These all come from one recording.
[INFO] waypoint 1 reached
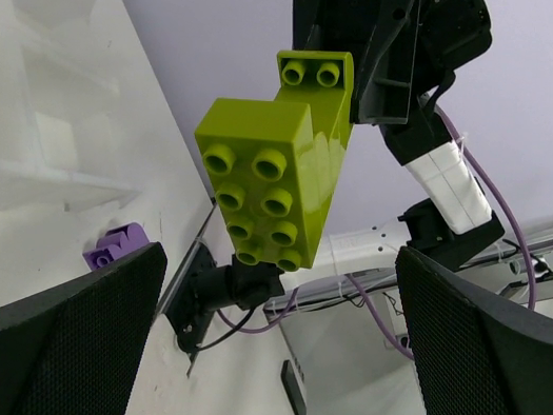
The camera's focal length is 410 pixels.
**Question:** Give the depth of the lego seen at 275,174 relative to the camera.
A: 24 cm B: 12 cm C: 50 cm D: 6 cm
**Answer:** B

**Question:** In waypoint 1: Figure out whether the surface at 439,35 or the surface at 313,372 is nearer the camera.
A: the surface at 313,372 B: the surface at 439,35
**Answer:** B

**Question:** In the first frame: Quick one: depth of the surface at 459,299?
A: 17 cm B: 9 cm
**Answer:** B

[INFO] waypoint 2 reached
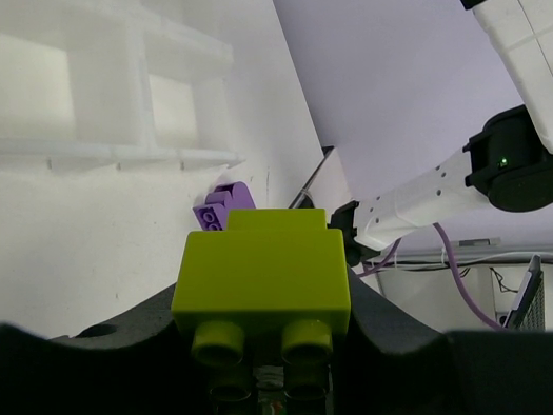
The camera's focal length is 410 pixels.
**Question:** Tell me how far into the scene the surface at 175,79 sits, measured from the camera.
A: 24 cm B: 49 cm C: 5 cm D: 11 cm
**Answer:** B

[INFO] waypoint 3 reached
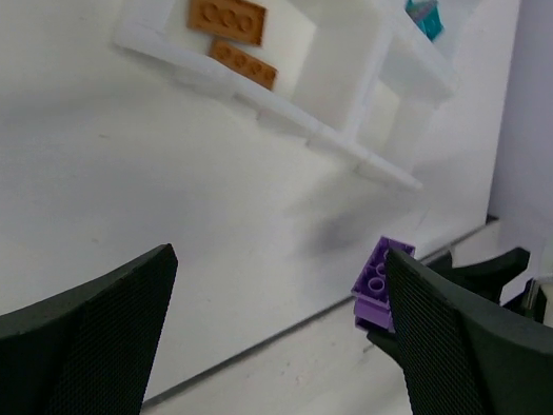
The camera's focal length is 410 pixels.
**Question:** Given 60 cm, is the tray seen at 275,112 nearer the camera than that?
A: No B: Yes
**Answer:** B

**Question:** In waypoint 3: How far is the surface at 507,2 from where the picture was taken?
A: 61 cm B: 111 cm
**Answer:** A

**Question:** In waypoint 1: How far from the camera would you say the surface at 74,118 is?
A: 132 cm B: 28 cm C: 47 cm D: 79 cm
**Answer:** C

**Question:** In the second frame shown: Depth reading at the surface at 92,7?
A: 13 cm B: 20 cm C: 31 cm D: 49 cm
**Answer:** C

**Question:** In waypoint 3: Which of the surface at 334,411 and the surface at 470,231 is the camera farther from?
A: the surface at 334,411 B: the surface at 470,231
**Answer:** B

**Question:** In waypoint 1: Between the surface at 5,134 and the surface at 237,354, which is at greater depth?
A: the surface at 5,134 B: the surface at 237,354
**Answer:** B

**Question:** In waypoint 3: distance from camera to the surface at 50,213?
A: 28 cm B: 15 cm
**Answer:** A

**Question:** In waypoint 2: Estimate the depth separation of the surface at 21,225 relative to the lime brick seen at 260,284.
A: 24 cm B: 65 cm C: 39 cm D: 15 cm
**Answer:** A

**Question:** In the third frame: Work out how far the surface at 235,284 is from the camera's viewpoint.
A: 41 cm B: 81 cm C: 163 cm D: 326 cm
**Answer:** A

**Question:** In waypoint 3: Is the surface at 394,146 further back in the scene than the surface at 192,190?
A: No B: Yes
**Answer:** B

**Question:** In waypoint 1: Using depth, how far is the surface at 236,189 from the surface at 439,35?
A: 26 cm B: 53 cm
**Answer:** A

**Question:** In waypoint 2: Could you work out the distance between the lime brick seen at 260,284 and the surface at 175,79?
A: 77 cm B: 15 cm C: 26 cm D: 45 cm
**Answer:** D

